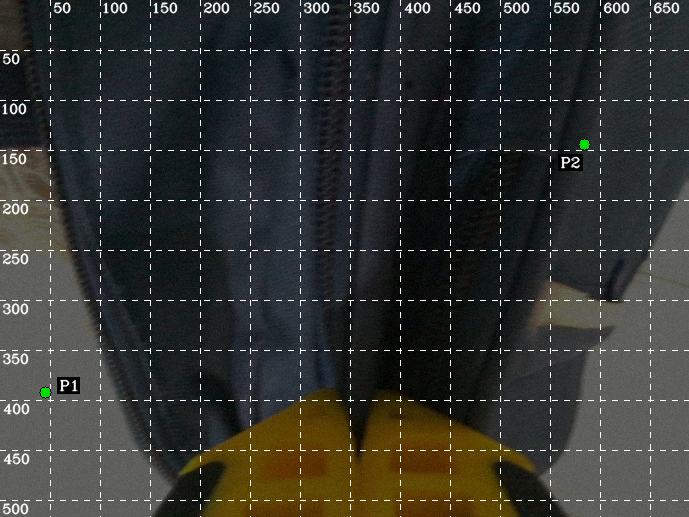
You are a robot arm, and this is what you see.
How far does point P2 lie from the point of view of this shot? About 2.7in.
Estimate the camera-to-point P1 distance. About 5.7in.
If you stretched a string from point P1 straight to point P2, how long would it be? About 6.9in.
